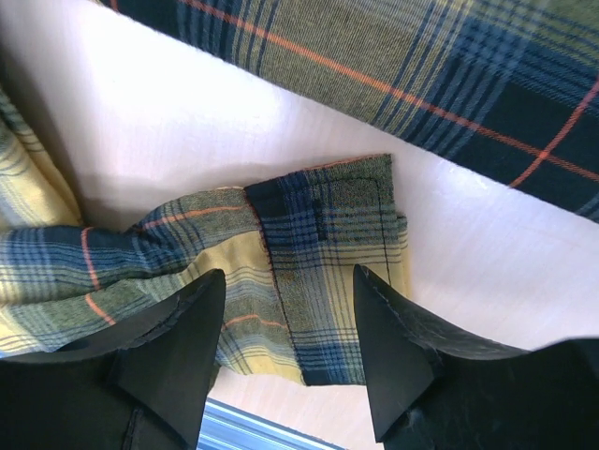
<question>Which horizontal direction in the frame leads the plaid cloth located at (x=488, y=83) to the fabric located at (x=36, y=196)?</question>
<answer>left</answer>
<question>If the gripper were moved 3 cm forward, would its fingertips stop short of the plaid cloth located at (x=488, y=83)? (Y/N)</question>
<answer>N</answer>
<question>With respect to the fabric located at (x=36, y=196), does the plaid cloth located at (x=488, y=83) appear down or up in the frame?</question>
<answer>up</answer>
